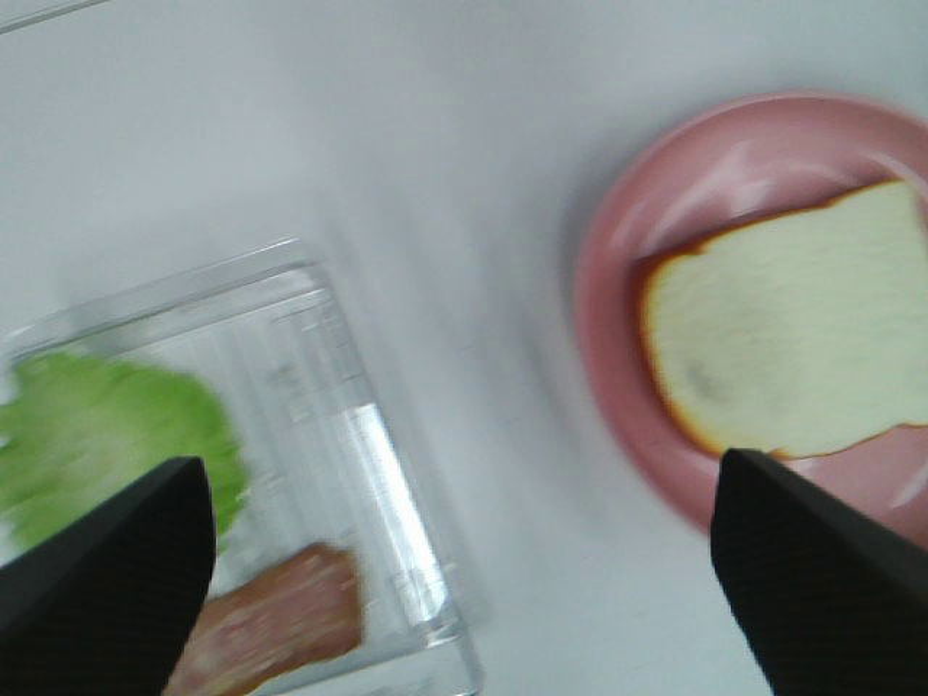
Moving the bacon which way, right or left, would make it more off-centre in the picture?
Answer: Left
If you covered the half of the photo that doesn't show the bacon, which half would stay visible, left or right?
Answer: Left
